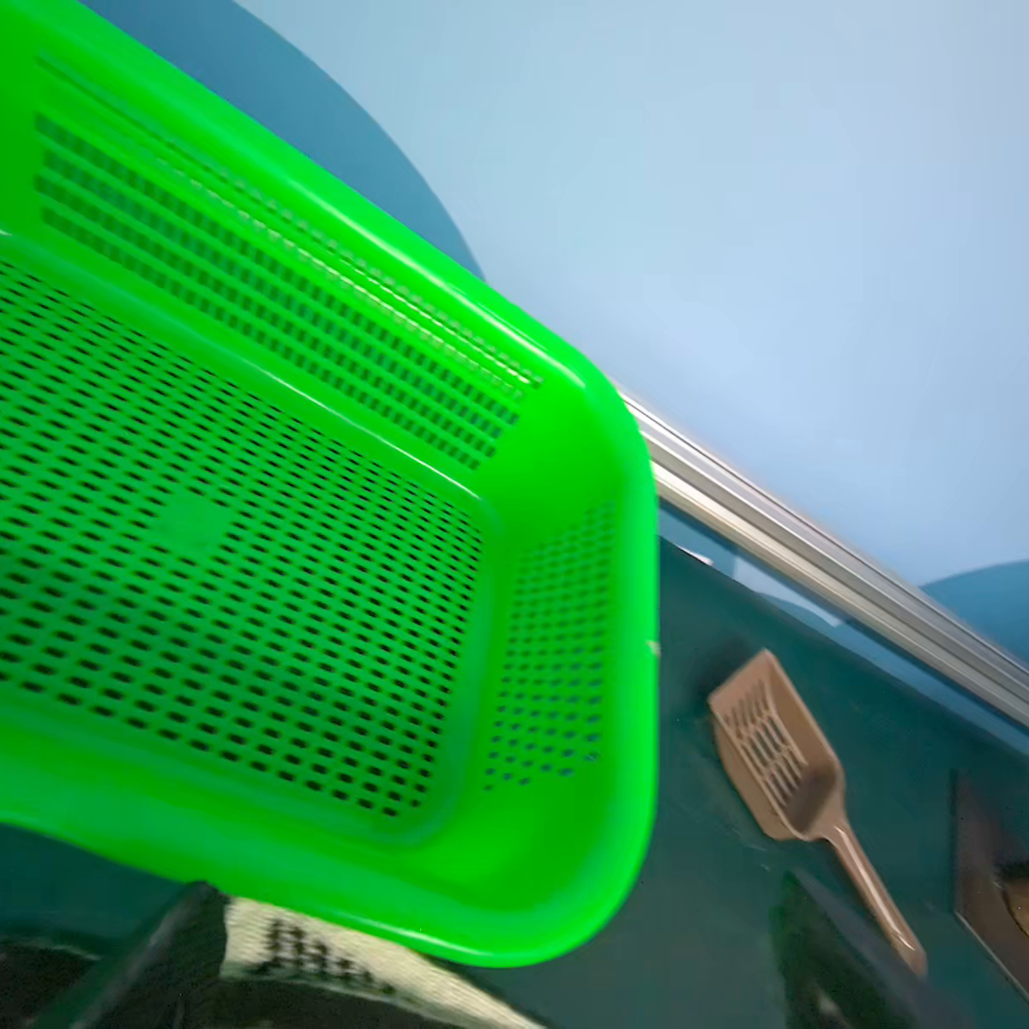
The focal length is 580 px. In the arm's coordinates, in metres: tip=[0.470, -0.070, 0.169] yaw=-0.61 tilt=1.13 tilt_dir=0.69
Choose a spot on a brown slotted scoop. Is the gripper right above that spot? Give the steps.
Brown slotted scoop: at (783, 766)
Where the gripper would land: (363, 893)
Error right in the picture ≈ 0.281 m
Error up in the picture ≈ 0.077 m
Picture right, in the arm's axes = (cos(yaw), sin(yaw)) = (cos(-0.61), sin(-0.61)) = (0.820, -0.573)
Picture up, in the arm's axes = (-sin(yaw), cos(yaw)) = (0.573, 0.820)
Move = error right · picture right + error up · picture up = 0.281 · (0.820, -0.573) + 0.077 · (0.573, 0.820) = (0.275, -0.098) m
New position = tip + move = (0.470, -0.070) + (0.275, -0.098) = (0.745, -0.168) m
Distance to move = √(0.275² + (-0.098)²) = 0.292 m
Lined up (within 0.02 m)? 0.292 ≥ 0.02, so no
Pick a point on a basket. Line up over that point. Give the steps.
Basket: at (171, 516)
Where the gripper would land: (363, 893)
Error right in the picture ≈ -0.076 m
Error up in the picture ≈ 0.131 m
Picture right, in the arm's axes = (cos(yaw), sin(yaw)) = (cos(-0.61), sin(-0.61)) = (0.820, -0.573)
Picture up, in the arm's axes = (-sin(yaw), cos(yaw)) = (0.573, 0.820)
Move = error right · picture right + error up · picture up = -0.076 · (0.820, -0.573) + 0.131 · (0.573, 0.820) = (0.013, 0.151) m
New position = tip + move = (0.470, -0.070) + (0.013, 0.151) = (0.483, 0.081) m
Distance to move = √(0.013² + 0.151²) = 0.152 m
Lined up to begin with (within 0.02 m)? 0.152 ≥ 0.02, so no
